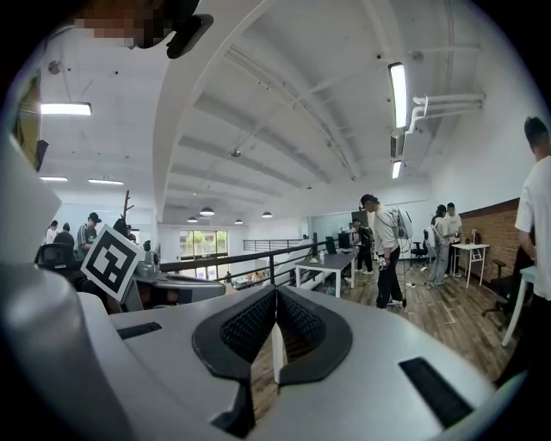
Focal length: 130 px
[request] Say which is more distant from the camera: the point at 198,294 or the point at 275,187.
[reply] the point at 275,187
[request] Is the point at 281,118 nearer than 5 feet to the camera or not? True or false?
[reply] false
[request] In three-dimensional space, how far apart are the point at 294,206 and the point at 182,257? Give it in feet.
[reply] 19.4 feet
